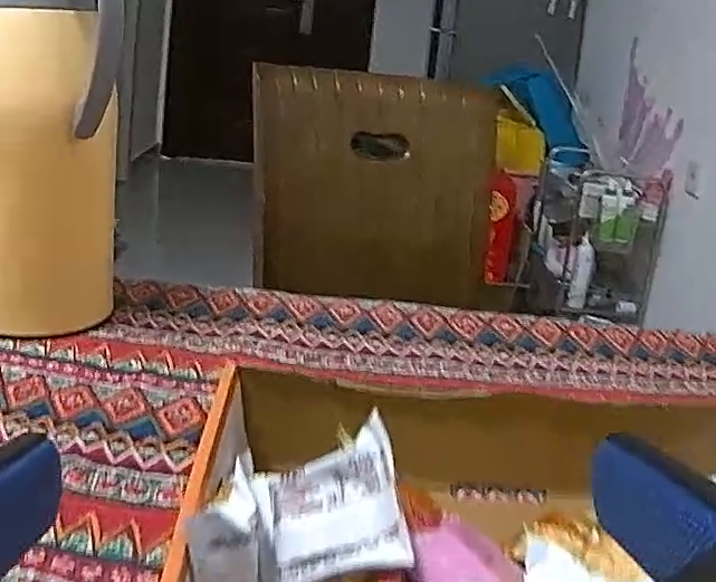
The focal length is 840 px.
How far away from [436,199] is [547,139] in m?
1.539

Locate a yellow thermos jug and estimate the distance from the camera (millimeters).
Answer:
(34, 149), 556 millimeters

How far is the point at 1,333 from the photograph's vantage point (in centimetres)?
59.4

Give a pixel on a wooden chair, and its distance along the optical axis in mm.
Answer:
(375,193), 1253 mm

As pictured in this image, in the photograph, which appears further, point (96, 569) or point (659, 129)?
point (659, 129)

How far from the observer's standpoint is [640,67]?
7.722 feet

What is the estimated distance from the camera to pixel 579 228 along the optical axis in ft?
7.021

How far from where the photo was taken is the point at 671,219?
2.061 meters

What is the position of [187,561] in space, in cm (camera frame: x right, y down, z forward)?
(-6.1, 9.9, 28.8)

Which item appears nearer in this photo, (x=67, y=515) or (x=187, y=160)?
(x=67, y=515)

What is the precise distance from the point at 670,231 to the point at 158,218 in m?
2.295

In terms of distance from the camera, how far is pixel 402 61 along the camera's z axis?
4728 millimetres

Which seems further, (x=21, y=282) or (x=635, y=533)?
(x=21, y=282)

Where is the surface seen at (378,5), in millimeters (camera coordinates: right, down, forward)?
(122, -1643, 4619)

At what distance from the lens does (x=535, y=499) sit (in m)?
0.475

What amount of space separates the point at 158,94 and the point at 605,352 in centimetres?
433.0

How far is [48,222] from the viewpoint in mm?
581

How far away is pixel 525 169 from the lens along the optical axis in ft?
8.546

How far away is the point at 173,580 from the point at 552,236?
2.045 metres
